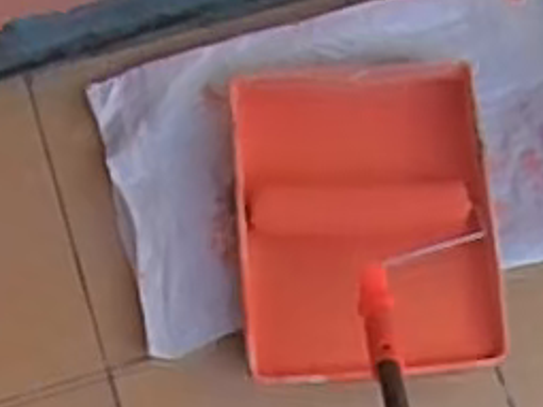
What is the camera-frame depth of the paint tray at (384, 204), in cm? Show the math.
Edges: (368, 69), (368, 377)
True size parallel to the image plane ≈ 33.7 cm
Size in the image = 377 - 69 = 308 px
Focal length ≈ 1190 px
Distance = focal length · true size / size in the image = 1190 · 33.7 / 308 = 130.2 cm
